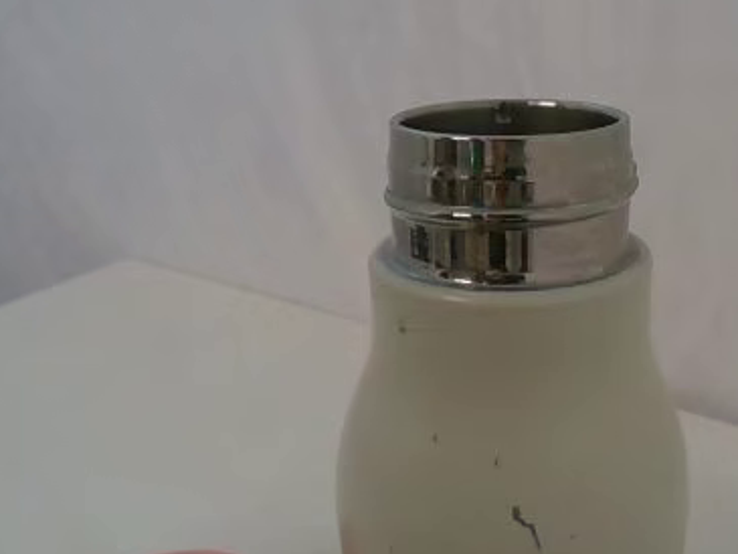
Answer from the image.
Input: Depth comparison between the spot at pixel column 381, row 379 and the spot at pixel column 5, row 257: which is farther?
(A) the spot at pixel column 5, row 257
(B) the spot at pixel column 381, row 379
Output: (A)
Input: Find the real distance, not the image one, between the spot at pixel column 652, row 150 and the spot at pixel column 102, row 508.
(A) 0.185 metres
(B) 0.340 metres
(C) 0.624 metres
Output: (B)
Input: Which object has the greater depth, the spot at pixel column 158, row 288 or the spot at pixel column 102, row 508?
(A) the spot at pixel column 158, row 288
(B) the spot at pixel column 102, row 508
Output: (A)
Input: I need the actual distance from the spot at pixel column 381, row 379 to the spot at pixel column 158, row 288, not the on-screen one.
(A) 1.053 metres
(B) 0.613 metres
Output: (B)
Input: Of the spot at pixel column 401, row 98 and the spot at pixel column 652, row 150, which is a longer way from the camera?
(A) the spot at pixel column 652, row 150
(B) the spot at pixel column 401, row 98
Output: (B)
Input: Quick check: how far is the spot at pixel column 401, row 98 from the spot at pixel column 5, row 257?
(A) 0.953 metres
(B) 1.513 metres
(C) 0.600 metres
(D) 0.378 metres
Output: (C)
